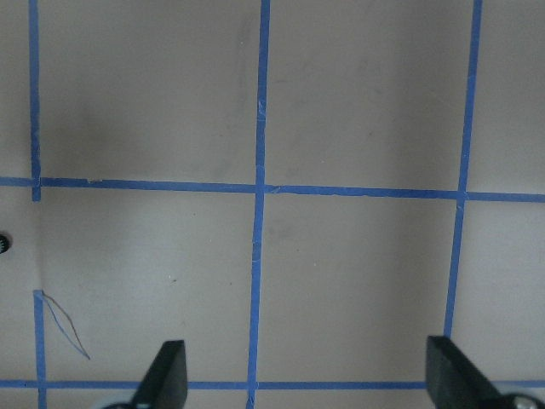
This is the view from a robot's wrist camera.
Input: Along the viewing direction, how far away is point (249, 304)? I need it in millimeters. A rough figure will do. Use a full sentence.
Output: The camera sees point (249, 304) at a depth of 471 mm.
Input: Distance from point (292, 227) to point (249, 304)? I need it in millimeters. A rough figure will do. Use a full sentence.
Output: Point (249, 304) and point (292, 227) are 106 mm apart.
Input: Tell me the distance from the viewpoint to point (306, 38). I need it in millimeters. A rough figure will do. Use a full sentence.
Output: Point (306, 38) has a depth from the camera of 439 mm.
Input: What's the as-the-crow-flies distance from point (489, 346) to point (306, 38)? I need it in millimeters. A rough figure will do. Use a full sentence.
Output: A string stretched from point (489, 346) to point (306, 38) would measure 436 mm.
Input: What's the camera's distance to point (141, 169)? I need it in millimeters. A rough figure will do. Use a full sentence.
Output: From where the picture was taken, point (141, 169) is about 444 mm away.
Input: In this picture, how far from the camera is point (505, 132)? I need it in millimeters. A rough figure will do. Use a full sentence.
Output: The distance from the camera to point (505, 132) is 467 mm.
Input: Estimate the real-world distance between point (161, 261) and point (505, 132). I need it in millimeters. A rough figure will do. Use a full sentence.
Output: Going straight from point (161, 261) to point (505, 132) covers 431 mm.
Input: Is it more than 360 mm from the camera to point (161, 261)? Write 1 for yes and 0 for no.
Output: 1
